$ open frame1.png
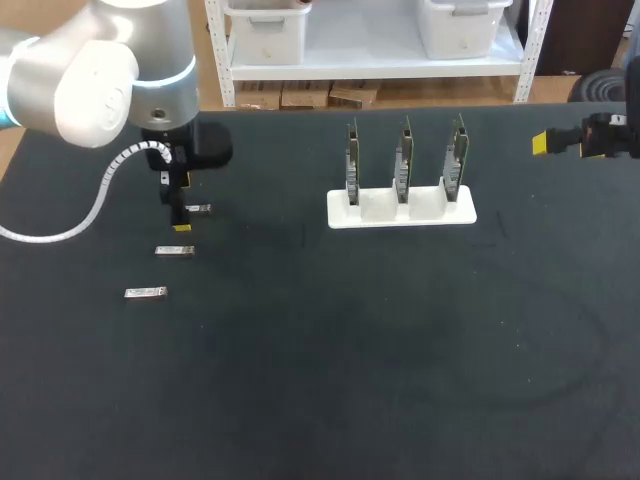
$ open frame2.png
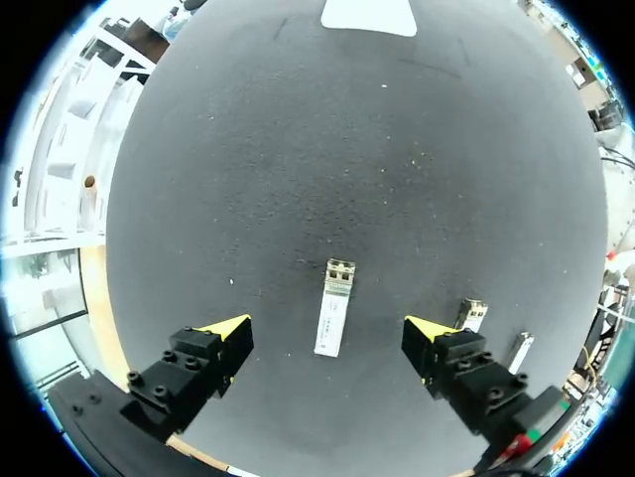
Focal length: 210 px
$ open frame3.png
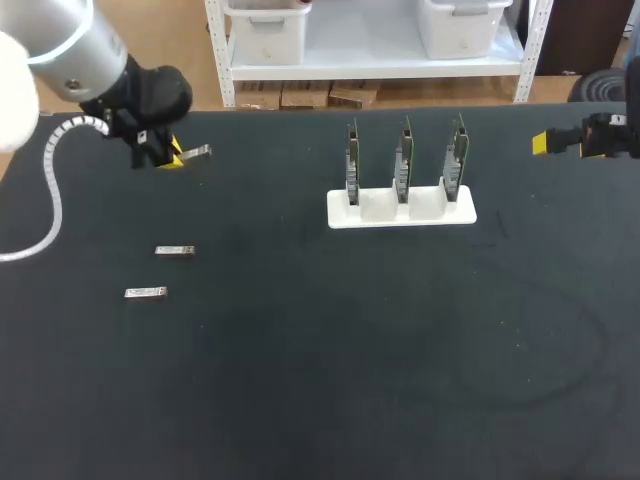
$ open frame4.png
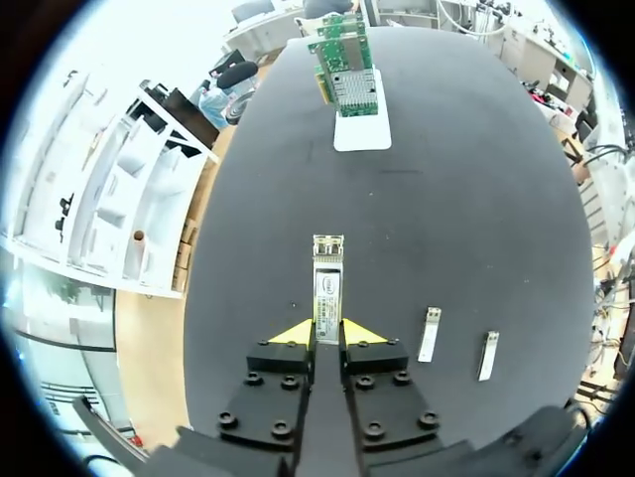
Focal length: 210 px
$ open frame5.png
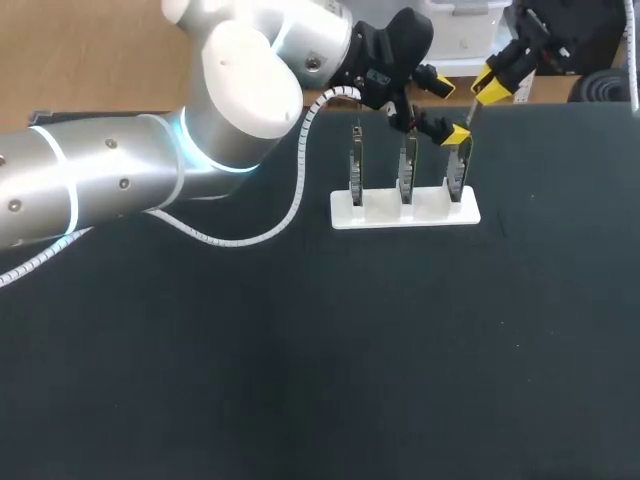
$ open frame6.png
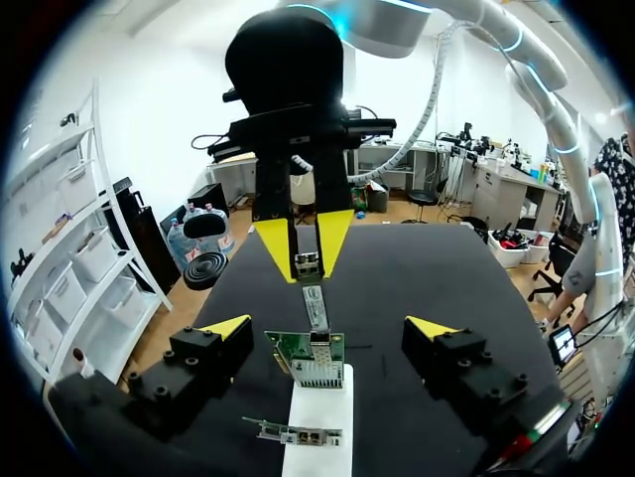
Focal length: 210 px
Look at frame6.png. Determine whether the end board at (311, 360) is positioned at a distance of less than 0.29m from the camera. Yes
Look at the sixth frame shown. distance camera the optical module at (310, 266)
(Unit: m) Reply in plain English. The optical module at (310, 266) has a depth from the camera of 0.118m.
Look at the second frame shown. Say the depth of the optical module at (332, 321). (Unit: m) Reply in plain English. Along the camera's viewing axis, the optical module at (332, 321) is 0.112m out.
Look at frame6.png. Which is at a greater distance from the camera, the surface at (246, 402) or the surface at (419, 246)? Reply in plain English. When the surface at (246, 402) and the surface at (419, 246) are compared by camera distance, the farther is the surface at (419, 246).
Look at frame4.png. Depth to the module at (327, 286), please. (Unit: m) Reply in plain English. Seen from the camera, the module at (327, 286) lies at a depth of 0.107m.
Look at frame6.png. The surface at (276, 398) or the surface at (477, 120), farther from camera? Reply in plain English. When the surface at (276, 398) and the surface at (477, 120) are compared by camera distance, the farther is the surface at (477, 120).
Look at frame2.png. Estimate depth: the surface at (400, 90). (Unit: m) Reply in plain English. The surface at (400, 90) has a depth from the camera of 0.104m.
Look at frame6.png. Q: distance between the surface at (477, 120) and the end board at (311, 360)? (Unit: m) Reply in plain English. The direct distance between the surface at (477, 120) and the end board at (311, 360) works out to 3.407m.
